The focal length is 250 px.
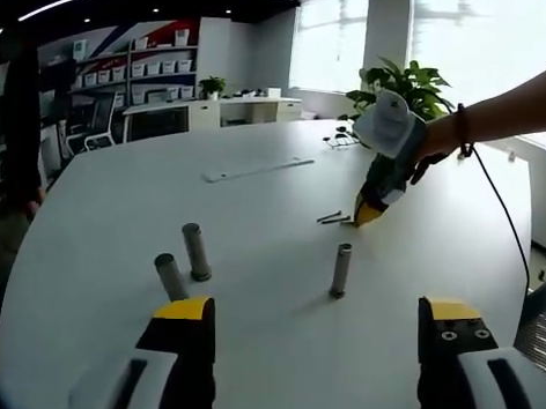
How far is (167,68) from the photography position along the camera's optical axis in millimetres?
4254

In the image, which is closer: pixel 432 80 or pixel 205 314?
pixel 205 314

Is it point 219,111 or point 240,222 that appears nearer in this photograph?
point 240,222

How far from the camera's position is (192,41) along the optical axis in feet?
14.39

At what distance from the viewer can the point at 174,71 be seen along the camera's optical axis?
4345 mm

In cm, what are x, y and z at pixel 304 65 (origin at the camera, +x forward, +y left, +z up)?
(386.0, -49.7, 249.8)

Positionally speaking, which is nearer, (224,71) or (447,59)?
(447,59)

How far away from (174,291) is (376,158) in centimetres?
31.4

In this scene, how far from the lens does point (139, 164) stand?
0.62 m

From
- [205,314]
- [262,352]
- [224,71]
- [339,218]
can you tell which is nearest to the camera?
[205,314]

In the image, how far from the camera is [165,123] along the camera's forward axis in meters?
3.67

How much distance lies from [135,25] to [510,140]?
6763 mm

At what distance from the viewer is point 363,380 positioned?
152 mm

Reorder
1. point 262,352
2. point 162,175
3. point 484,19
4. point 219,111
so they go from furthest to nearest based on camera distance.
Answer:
1. point 219,111
2. point 484,19
3. point 162,175
4. point 262,352

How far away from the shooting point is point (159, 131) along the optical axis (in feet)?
12.41

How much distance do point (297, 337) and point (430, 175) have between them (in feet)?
2.03

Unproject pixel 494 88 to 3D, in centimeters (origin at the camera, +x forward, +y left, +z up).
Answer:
(137.5, -202.2, 109.5)

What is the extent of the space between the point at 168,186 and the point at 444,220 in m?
0.56

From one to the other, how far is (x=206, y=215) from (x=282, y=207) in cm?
13.0

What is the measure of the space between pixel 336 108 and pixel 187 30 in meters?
3.74

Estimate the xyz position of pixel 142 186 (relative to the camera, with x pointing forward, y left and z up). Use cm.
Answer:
(48.9, 29.2, 3.6)

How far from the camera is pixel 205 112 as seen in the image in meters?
2.80

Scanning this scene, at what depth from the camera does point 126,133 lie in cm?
261.7
